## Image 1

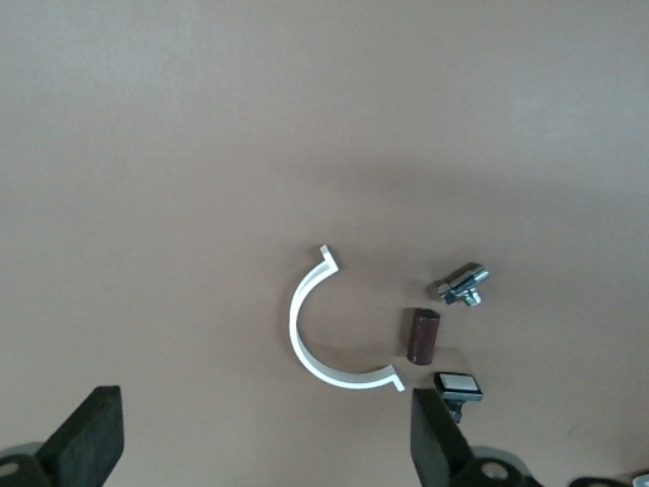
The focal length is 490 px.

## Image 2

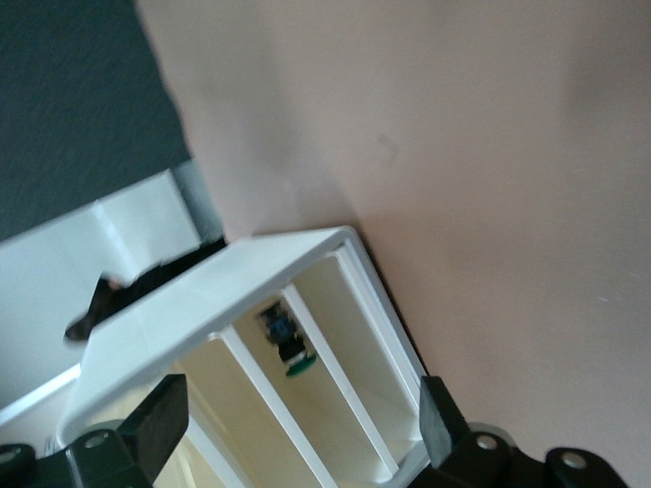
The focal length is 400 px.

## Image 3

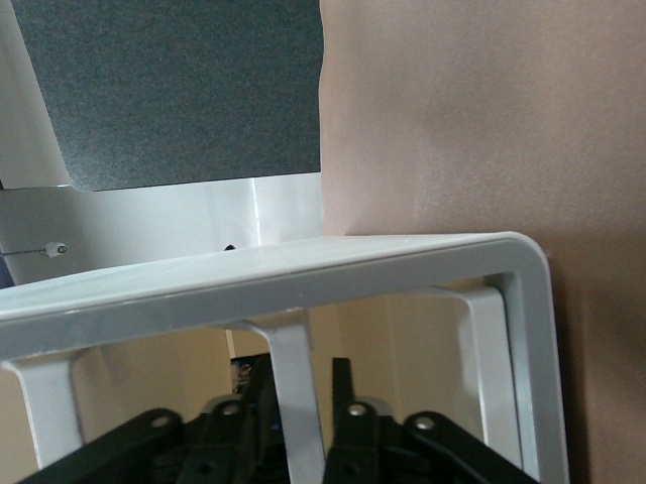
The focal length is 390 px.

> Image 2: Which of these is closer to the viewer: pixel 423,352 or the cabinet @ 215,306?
the cabinet @ 215,306
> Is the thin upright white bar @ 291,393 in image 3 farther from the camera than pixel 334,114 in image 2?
no
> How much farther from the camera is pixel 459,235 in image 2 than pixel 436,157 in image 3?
7.7 cm
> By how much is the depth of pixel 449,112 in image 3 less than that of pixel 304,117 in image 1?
32.6 cm
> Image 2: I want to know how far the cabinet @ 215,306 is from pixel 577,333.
28.6 cm
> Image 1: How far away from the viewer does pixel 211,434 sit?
61.8 cm
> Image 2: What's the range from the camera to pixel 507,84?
20.7 cm
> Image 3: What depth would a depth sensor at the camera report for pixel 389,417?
12.2 cm
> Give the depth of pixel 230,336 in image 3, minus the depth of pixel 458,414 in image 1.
-44.5 cm
